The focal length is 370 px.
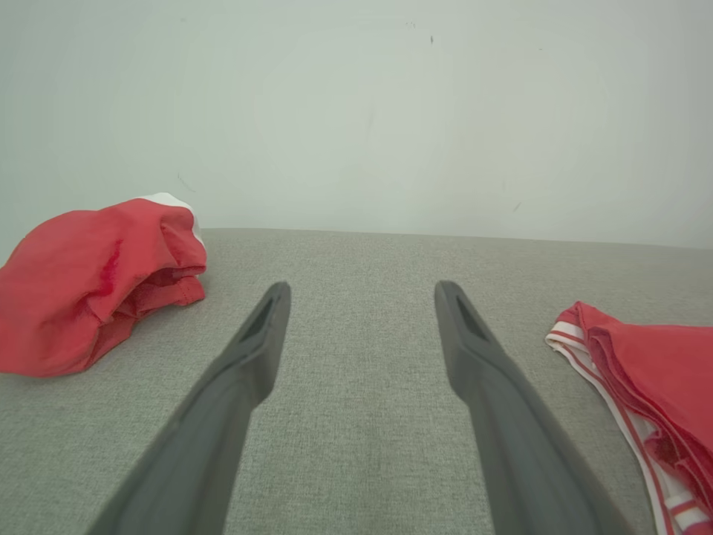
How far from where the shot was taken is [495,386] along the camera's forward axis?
0.251 ft

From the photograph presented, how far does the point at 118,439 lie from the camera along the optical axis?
21.4 centimetres

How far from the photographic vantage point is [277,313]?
0.09 meters

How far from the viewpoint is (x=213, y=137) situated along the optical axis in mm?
576

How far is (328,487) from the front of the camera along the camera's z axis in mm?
195

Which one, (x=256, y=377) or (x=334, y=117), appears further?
(x=334, y=117)

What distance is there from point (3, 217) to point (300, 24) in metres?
0.64

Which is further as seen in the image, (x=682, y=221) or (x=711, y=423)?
(x=682, y=221)

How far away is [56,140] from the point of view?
57.7 cm

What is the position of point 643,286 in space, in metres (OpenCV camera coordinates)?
(0.294, 0.020, 0.366)

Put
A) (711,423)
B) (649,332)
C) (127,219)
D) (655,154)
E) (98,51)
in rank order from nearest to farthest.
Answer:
(711,423) → (649,332) → (127,219) → (98,51) → (655,154)

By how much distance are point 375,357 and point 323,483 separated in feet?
0.30

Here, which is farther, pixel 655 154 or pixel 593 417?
pixel 655 154

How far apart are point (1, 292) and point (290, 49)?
1.511 ft

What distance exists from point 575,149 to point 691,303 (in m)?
0.33

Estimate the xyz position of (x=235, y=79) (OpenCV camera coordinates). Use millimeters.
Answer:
(-184, -284, 536)

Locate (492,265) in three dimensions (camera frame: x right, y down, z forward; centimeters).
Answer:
(14.6, -0.2, 39.4)

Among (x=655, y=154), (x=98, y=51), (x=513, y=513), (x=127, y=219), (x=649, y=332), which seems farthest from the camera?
(x=655, y=154)

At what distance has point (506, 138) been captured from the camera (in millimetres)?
574

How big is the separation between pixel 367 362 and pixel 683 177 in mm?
686

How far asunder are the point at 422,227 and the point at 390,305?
13.88 inches

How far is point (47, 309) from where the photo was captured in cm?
23.7

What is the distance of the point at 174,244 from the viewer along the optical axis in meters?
0.29
